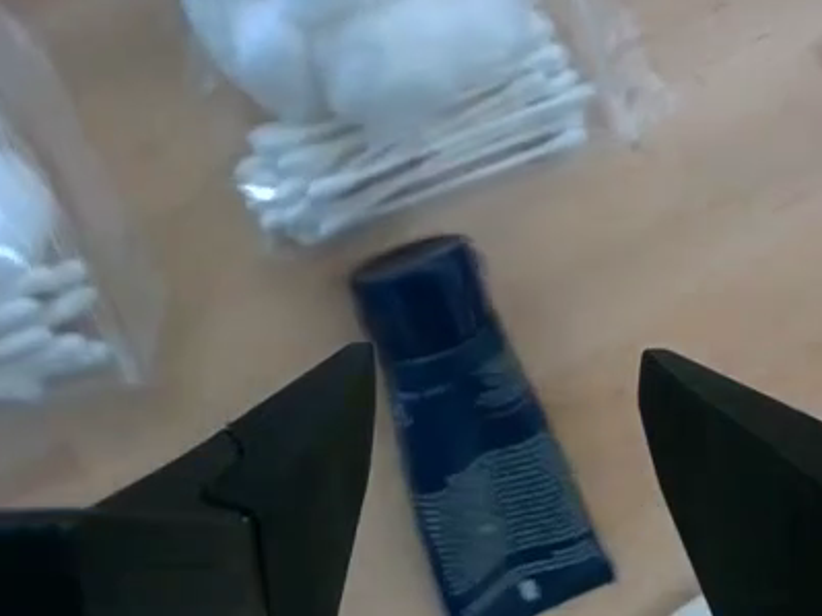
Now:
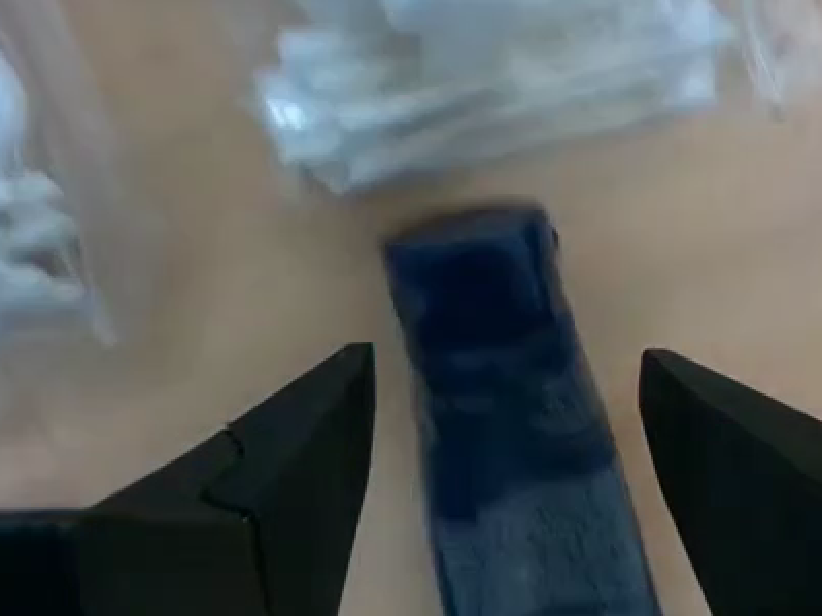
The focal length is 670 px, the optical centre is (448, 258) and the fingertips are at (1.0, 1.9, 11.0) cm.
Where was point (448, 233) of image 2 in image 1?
[398, 264]
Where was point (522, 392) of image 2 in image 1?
[468, 379]
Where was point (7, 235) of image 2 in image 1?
[50, 311]
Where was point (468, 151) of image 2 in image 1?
[407, 201]
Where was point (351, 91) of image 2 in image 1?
[310, 167]
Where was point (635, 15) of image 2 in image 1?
[519, 89]
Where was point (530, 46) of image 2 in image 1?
[445, 120]
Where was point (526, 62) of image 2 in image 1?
[443, 132]
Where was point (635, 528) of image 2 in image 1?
[572, 479]
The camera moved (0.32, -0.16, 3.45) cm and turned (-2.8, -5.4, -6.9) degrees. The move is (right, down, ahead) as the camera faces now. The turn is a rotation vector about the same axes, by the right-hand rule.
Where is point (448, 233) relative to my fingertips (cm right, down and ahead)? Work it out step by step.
Same point in image 1: (398, 264)
Lens distortion: small
With the camera's turn undone = (398, 264) rotated by (2.8, 5.4, 6.9) degrees = (463, 229)
Shift in x = 463 - 448 = 15 px
Pixels from centre = 463 - 448 = 15 px
Depth = (focal length * move right - pixels from centre * move ahead) / shift = (670 * 0.32 - 15 * 3.45) / 15 = (214.4 - 51.75) / 15 = 162.65 / 15 = 10.8 cm
Right of the camera = (x - centre x) * depth / focal length = (448 - 448) * 10.8 / 670 = 0.0 cm
Down from the camera = (y - centre y) * depth / focal length = (233 - 258) * 10.8 / 670 = -0.4 cm
From the fingertips = (right, down, depth) - fingertips = (0.0, -0.4, 10.8) - (1.0, 1.9, 11.0) = (-1.0, -2.3, -0.2) cm
Between the fingers? no
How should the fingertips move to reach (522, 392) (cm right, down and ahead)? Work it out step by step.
Same point in image 1: (468, 379)
Lens distortion: small
With the camera's turn undone = (468, 379) rotated by (2.8, 5.4, 6.9) degrees = (518, 351)
Shift in y = 351 - 392 = -41 px
Pixels from centre = 351 - 258 = 93 px
Depth = (focal length * move down - pixels from centre * move ahead) / shift = (670 * (-0.16) - 93 * 3.45) / (-41) = (-107.2 - 320.85) / (-41) = -428.05 / (-41) = 10.4 cm
Right of the camera = (x - centre x) * depth / focal length = (522 - 448) * 10.4 / 670 = 1.1 cm
Down from the camera = (y - centre y) * depth / focal length = (392 - 258) * 10.4 / 670 = 2.1 cm
From the fingertips = (right, down, depth) - fingertips = (1.1, 2.1, 10.4) - (1.0, 1.9, 11.0) = (0.1, 0.2, -0.6) cm
Between the fingers? yes
